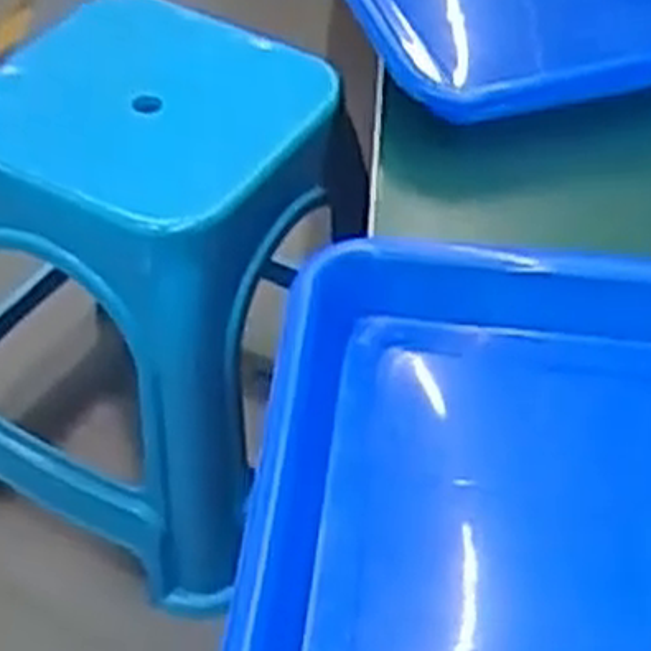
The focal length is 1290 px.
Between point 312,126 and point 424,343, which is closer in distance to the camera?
point 424,343

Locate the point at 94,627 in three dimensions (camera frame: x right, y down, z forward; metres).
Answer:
(-0.224, 0.292, 1.239)

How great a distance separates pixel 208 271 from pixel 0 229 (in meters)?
0.194

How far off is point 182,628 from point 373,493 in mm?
853

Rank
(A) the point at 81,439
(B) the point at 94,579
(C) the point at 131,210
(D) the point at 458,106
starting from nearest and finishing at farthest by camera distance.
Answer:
(D) the point at 458,106 → (C) the point at 131,210 → (B) the point at 94,579 → (A) the point at 81,439

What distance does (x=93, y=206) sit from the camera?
3.367 ft

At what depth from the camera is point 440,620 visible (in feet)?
1.281

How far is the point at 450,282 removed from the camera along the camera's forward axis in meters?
0.475

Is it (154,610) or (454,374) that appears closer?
(454,374)

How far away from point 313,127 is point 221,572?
43.8 centimetres

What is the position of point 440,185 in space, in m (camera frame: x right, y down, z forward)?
(0.051, -0.062, 0.575)

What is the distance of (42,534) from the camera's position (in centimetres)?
131.7

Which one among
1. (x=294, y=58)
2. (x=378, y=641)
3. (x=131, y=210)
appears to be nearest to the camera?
(x=378, y=641)

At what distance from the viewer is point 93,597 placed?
126.4 centimetres

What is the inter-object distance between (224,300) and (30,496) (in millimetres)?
358

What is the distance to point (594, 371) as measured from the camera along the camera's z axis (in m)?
0.469

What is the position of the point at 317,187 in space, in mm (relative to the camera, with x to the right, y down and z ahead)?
(-7, -121, 1137)

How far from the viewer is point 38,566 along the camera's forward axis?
50.93 inches

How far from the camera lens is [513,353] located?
18.76 inches

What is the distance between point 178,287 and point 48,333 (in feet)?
1.768

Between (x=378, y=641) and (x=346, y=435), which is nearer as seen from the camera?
(x=378, y=641)

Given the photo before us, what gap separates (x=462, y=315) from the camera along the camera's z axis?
480 millimetres

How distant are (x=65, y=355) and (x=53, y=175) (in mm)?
529
